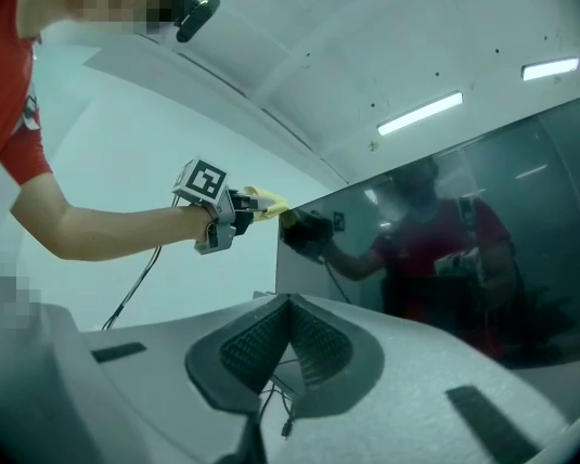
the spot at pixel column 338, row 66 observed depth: 4.8 ft
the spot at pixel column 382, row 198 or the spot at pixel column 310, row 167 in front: the spot at pixel column 382, row 198
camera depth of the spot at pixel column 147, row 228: 0.7 ft
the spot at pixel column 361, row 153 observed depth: 9.6 ft
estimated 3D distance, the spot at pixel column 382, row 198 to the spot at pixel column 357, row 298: 0.4 ft
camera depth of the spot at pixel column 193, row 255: 4.0 ft
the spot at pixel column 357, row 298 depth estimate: 0.6 ft
